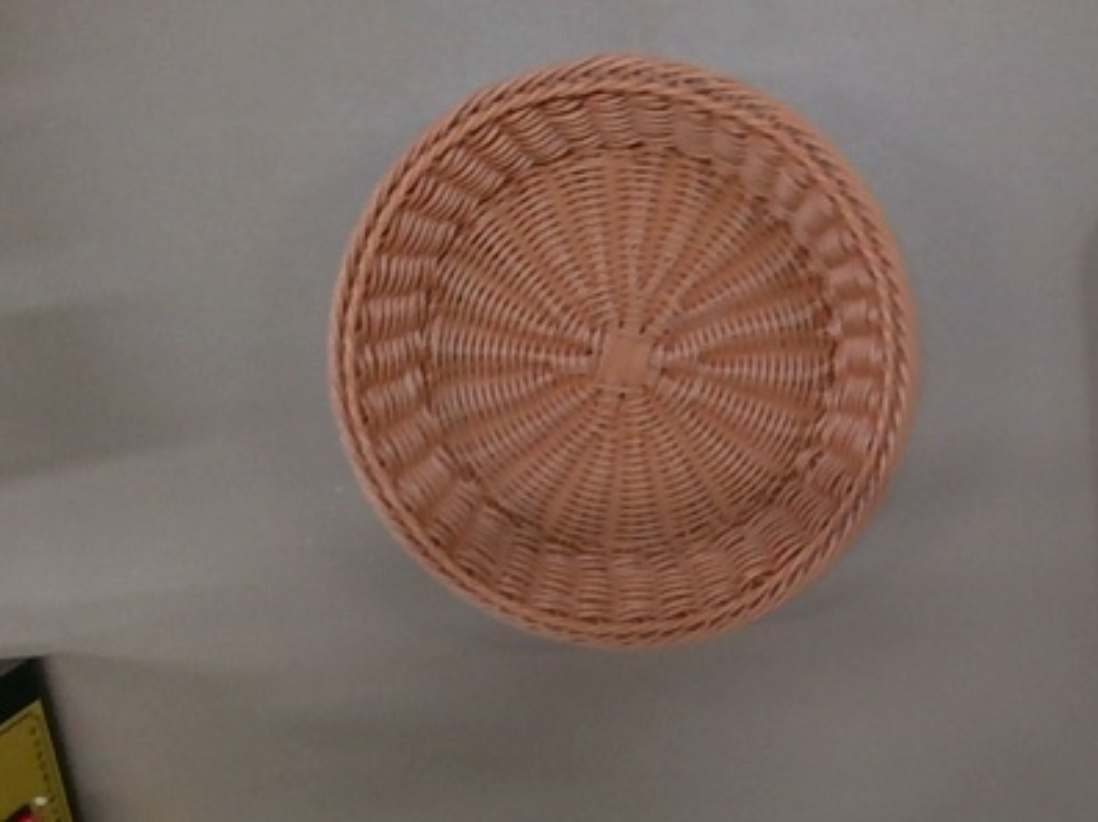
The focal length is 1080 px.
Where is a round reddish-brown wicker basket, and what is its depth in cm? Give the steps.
Position in the image: (620, 333)
Edge pixels: (623, 56), (623, 643)
Size in the image = 643 - 56 = 587 px
Physical size ~ 28.9 cm
Distance from the camera = focal length * physical size / size in the image = 1080 * 28.9 / 587 = 53.2 cm
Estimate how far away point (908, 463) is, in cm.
59.9
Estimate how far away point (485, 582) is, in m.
0.565
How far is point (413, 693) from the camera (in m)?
0.630
